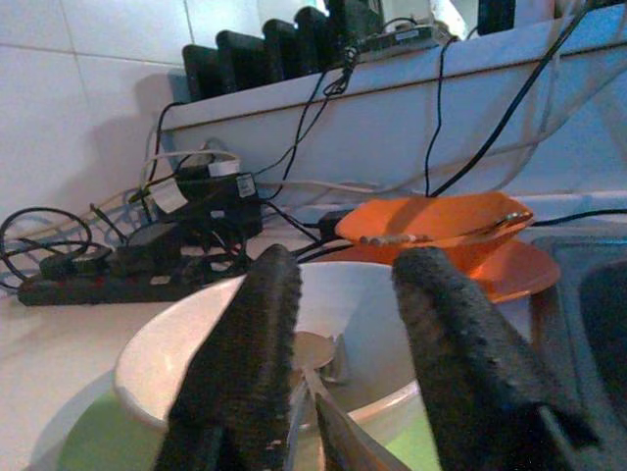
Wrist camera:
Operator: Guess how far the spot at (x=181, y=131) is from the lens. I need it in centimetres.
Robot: 75.4 cm
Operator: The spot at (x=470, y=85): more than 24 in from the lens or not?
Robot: no
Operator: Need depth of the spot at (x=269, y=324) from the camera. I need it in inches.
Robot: 2.7 in
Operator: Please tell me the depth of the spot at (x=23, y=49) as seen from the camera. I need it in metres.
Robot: 0.566 m
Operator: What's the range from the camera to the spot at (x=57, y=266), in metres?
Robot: 0.485 m
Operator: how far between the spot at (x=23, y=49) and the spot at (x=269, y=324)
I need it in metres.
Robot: 0.705 m
